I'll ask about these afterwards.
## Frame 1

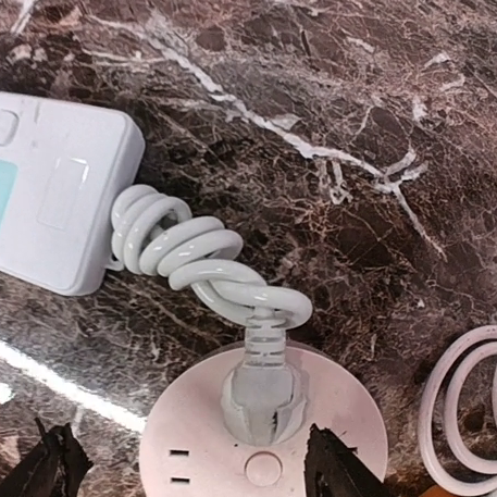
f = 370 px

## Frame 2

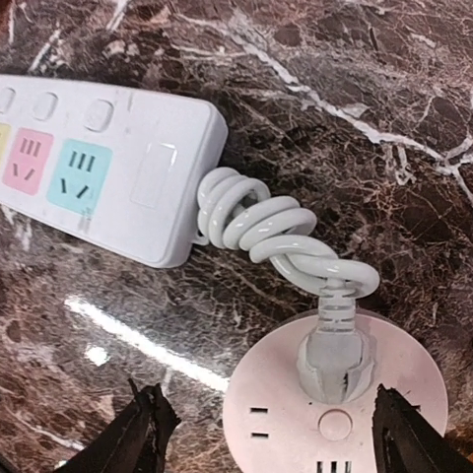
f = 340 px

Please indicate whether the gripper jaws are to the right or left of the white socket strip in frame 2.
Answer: right
